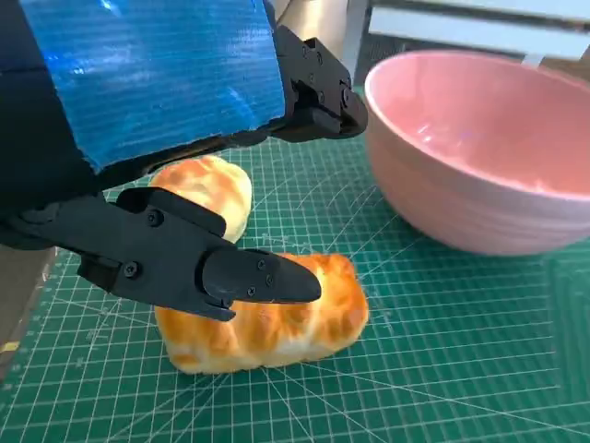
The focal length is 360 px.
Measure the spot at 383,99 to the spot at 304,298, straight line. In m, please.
0.194 m
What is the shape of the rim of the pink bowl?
The rim of the pink bowl is round.
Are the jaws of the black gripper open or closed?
The jaws of the gripper are open.
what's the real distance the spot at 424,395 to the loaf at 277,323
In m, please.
0.094 m
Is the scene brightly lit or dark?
The scene is brightly lit.
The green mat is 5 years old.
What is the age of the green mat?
The green mat is 5 years old.
